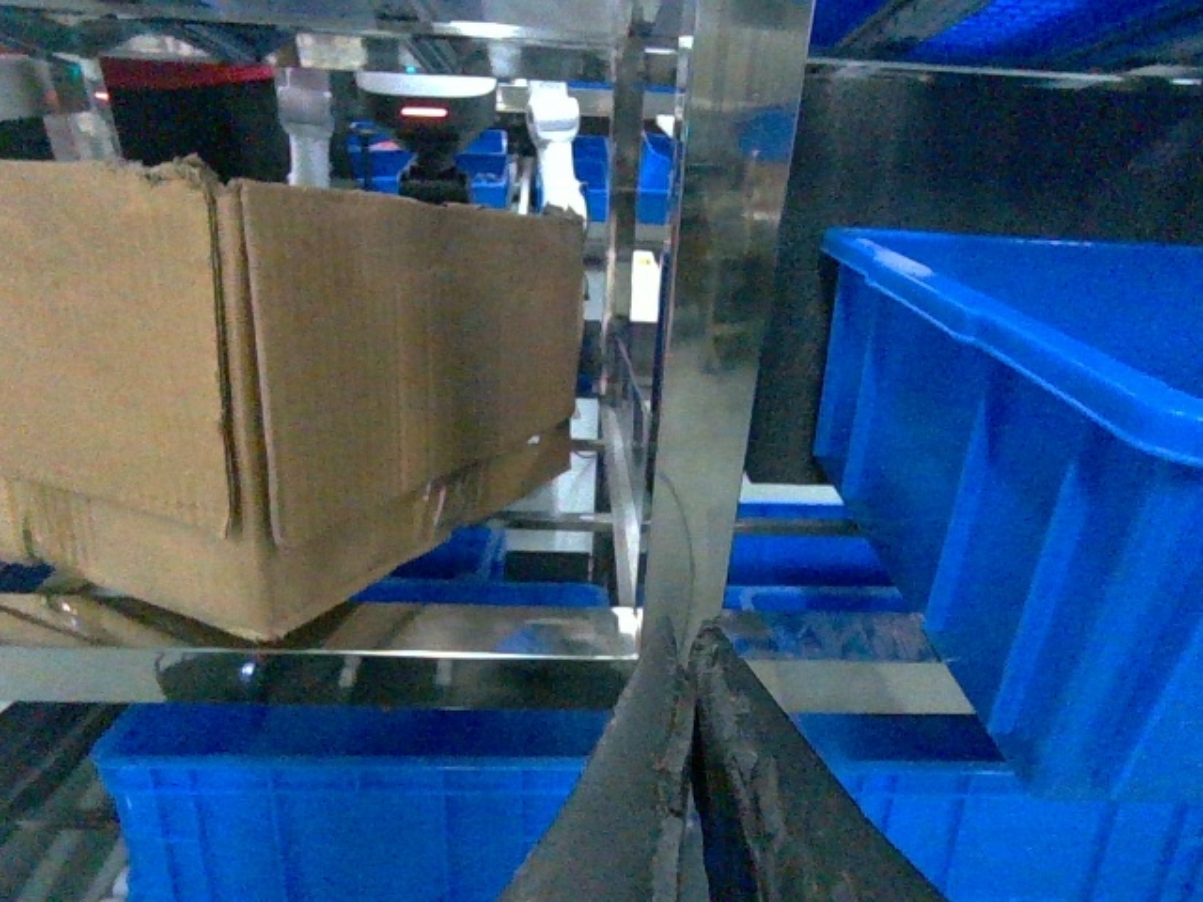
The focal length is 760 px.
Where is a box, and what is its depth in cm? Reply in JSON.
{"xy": [269, 386], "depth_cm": 29.6}
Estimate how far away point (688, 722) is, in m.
0.079
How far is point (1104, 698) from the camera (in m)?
0.270
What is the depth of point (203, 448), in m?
0.304
